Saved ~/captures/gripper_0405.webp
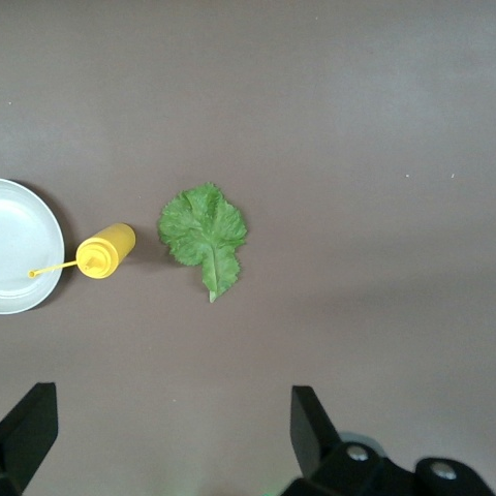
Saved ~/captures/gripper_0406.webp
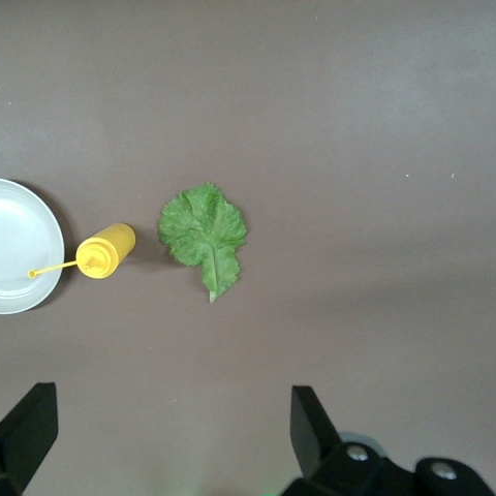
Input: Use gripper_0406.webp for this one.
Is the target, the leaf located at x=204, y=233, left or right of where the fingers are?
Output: right
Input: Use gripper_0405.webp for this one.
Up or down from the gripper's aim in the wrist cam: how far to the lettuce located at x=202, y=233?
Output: Should be 3.6cm up.
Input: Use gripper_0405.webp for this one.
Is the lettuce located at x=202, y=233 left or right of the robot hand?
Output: From what I can see, right.
